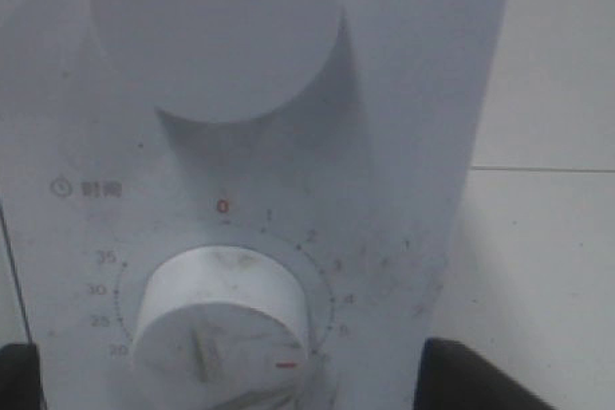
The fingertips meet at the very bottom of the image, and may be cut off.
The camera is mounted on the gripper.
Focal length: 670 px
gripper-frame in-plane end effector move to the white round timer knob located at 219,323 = Left: 0.1 inches, up: 0.2 inches.
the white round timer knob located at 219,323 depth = 5.2 inches.
